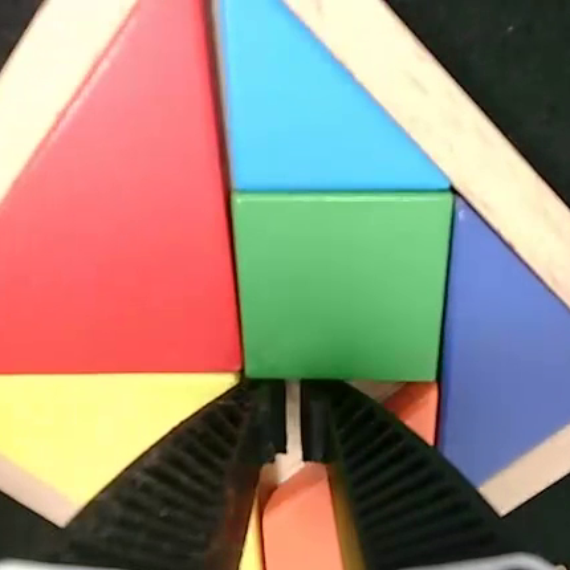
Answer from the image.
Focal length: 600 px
the green square at (343, 281) width	0.040 metres
